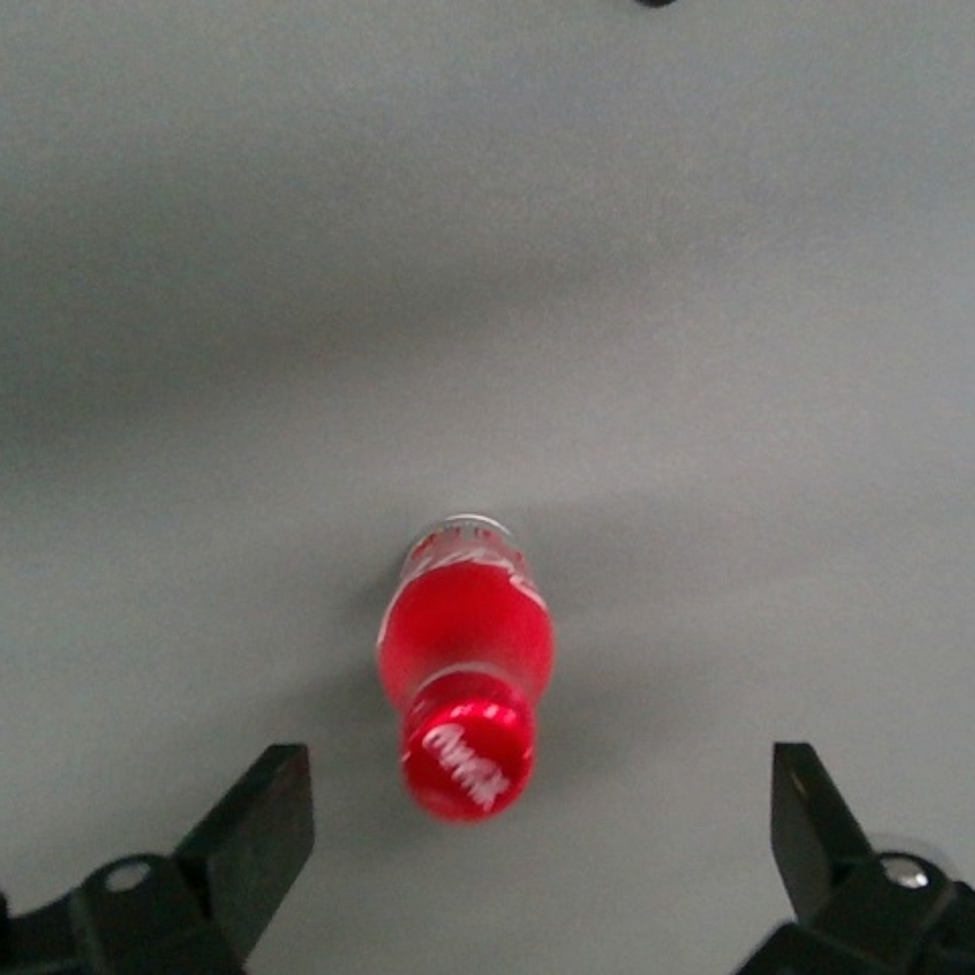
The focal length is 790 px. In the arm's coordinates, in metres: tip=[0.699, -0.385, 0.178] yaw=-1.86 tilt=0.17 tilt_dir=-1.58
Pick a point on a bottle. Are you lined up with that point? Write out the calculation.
Bottle: at (466, 634)
Spot straight below the gripper: (528, 738)
Offset right in the image ≈ -0.012 m
Offset up in the image ≈ 0.011 m
Image right, in the arm's axes = (cos(yaw), sin(yaw)) = (cos(-1.86), sin(-1.86)) = (-0.285, -0.958)
Image up, in the arm's axes = (-sin(yaw), cos(yaw)) = (0.958, -0.285)
Move = offset right × image right + offset up × image up = -0.012 × (-0.285, -0.958) + 0.011 × (0.958, -0.285) = (0.014, 0.008) m
Goal = tip + move = (0.699, -0.385) + (0.014, 0.008) = (0.713, -0.377) m
Distance to move = √(0.014² + 0.008²) = 0.016 m
Lined up (within 0.02 m)? 0.016 < 0.02, so yes
